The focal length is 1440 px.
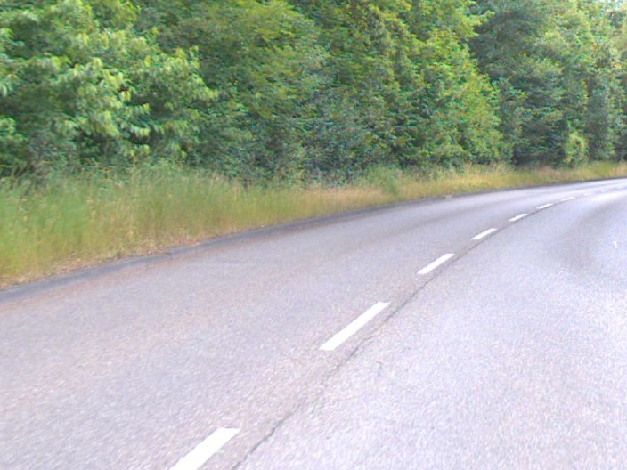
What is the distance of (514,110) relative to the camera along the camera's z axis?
198 feet

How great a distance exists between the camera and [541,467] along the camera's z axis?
688cm

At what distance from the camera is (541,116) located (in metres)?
61.1

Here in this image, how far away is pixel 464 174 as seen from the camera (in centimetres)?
4746

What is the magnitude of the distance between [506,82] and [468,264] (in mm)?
43894

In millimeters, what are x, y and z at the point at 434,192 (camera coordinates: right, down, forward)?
(3322, -1104, 40007)

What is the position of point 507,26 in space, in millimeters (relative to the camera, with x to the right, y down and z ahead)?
(8372, -8687, 62162)

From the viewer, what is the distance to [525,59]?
63905mm

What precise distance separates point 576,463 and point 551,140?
64.6 metres

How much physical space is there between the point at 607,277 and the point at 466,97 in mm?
35163

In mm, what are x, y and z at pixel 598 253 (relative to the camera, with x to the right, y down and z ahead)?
(4021, 270, 20181)

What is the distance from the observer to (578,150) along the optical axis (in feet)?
255

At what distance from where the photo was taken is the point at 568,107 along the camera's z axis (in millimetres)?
67676

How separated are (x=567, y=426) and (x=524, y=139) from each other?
2209 inches

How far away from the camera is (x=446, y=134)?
1853 inches

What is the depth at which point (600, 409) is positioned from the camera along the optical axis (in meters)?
8.29

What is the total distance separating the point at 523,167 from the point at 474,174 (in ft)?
51.7
